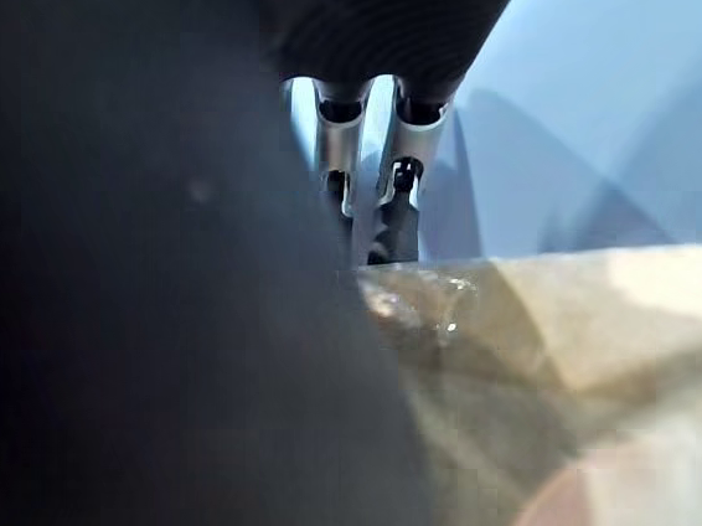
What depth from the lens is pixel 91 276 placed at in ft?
0.158

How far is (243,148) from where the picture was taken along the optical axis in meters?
0.062

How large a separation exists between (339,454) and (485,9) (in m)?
0.080

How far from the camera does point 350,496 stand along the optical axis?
0.073m

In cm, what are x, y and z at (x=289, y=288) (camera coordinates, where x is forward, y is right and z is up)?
(6.8, -1.1, -0.4)

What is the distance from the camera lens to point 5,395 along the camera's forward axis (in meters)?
0.040

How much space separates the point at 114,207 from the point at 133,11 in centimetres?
2.5

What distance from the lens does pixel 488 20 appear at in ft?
0.226

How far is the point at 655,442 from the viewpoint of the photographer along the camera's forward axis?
11.3 centimetres

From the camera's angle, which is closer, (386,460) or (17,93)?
(17,93)

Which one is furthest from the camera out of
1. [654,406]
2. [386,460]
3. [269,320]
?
[654,406]

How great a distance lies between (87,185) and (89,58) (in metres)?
0.015

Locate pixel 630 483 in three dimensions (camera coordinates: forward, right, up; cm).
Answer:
(10.9, 7.4, -5.9)

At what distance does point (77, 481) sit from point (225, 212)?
1.52 inches

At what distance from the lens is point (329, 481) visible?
0.069 meters

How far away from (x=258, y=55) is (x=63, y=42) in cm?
2.8

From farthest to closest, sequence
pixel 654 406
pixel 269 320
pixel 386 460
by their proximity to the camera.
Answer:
pixel 654 406, pixel 386 460, pixel 269 320

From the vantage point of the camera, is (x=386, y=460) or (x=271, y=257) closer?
(x=271, y=257)

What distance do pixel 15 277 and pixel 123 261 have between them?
1.2 cm

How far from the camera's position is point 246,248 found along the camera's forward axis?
0.062 meters

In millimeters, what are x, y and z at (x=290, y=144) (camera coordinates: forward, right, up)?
(75, -12, 23)

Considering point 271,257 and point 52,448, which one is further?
point 271,257

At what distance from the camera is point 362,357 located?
87mm
